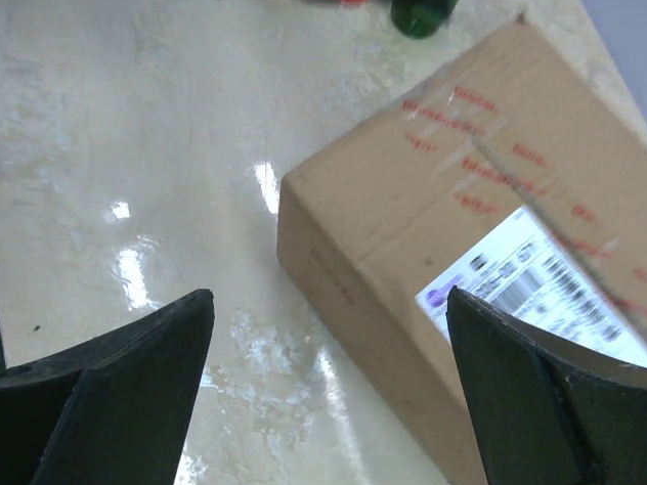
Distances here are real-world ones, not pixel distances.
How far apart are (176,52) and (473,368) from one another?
16.67 inches

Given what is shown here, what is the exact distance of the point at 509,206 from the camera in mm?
201

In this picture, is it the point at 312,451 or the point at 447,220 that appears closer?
the point at 447,220

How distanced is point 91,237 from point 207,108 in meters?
0.163

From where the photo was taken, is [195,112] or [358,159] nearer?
[358,159]

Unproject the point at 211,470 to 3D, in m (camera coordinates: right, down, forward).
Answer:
(-0.090, 0.183, 0.319)

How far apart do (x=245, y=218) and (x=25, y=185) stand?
0.641ft

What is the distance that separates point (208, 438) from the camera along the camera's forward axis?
1.067 ft

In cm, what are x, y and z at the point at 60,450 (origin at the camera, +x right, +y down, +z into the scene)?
(-4.3, 3.4, 6.6)

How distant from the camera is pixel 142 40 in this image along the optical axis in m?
0.414

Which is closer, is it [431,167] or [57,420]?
[57,420]

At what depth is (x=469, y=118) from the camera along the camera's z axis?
0.212 metres

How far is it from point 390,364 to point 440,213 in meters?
0.100

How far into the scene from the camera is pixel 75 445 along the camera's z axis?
0.069 m

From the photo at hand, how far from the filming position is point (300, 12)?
44.8cm

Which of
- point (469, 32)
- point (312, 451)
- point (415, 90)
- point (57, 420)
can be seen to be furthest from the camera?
point (469, 32)

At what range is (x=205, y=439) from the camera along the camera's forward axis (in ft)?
1.066

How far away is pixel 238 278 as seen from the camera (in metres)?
0.363

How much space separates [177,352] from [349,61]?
1.321 feet

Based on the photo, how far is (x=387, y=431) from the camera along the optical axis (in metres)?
0.343

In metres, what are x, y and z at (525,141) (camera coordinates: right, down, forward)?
(0.108, -0.054, 0.212)

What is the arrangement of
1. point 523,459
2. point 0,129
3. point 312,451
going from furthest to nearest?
point 0,129 → point 312,451 → point 523,459

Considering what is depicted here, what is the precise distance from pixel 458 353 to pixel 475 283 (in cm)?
6.1
